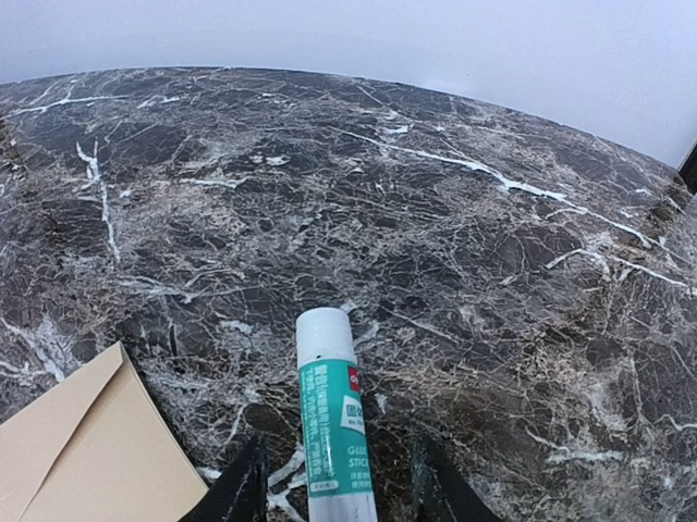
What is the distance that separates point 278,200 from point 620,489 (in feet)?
0.822

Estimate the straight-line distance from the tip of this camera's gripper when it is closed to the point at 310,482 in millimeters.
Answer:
34

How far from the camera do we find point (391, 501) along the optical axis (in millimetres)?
124

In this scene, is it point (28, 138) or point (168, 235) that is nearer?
point (168, 235)

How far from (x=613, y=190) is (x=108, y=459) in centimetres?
40.4

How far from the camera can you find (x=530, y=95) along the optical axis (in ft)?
1.178

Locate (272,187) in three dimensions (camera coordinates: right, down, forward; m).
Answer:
(-0.042, -0.048, 0.234)

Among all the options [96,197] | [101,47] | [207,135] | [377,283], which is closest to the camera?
[377,283]

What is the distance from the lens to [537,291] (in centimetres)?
19.4

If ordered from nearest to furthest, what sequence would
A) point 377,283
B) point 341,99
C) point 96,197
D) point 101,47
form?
point 377,283
point 96,197
point 341,99
point 101,47

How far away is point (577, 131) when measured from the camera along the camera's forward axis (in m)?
0.337

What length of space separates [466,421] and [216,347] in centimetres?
11.7

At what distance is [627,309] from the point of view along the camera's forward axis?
189 millimetres

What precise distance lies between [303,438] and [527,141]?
0.313 metres

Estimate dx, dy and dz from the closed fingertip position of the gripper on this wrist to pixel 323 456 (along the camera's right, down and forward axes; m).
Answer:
(-0.005, 0.015, 0.023)

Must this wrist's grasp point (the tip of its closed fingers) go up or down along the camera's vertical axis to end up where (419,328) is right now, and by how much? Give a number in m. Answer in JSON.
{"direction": "up", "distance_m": 0.020}

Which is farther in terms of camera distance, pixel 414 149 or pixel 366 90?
pixel 366 90

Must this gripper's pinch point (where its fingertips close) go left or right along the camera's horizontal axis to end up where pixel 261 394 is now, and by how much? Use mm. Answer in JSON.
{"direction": "left", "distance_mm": 33}

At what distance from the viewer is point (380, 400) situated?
15.2 cm

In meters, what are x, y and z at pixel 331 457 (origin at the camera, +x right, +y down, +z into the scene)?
(-0.002, 0.067, 0.116)

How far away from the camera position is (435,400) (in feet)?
0.500

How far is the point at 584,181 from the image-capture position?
27.3 cm

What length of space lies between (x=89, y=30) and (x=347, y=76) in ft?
1.218

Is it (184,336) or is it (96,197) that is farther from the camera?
(96,197)

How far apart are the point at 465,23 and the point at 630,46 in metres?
0.197

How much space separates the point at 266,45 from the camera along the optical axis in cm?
37.3

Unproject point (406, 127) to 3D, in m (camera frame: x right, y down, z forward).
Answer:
(0.057, -0.112, 0.295)
